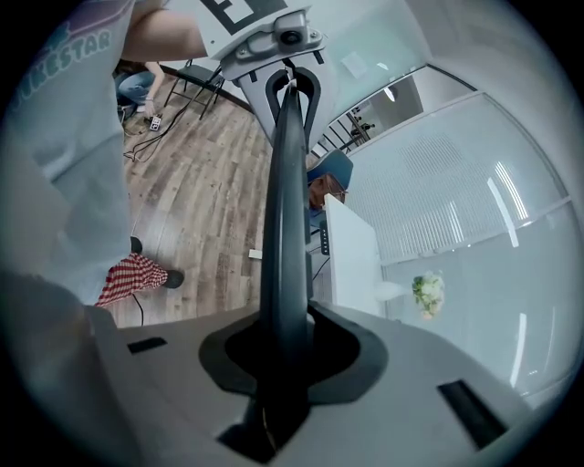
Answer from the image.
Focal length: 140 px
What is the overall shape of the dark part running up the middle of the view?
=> Long and narrow, like a bar
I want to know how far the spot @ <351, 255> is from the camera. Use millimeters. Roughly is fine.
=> About 561 millimeters.
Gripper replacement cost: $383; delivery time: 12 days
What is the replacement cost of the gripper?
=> $383
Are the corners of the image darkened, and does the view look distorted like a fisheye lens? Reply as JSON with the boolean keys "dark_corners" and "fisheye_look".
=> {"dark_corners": true, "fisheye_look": true}
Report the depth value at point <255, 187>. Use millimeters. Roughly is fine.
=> About 1359 millimeters.
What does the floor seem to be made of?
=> Wood or wood-look planks
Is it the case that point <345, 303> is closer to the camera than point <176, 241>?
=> Yep.
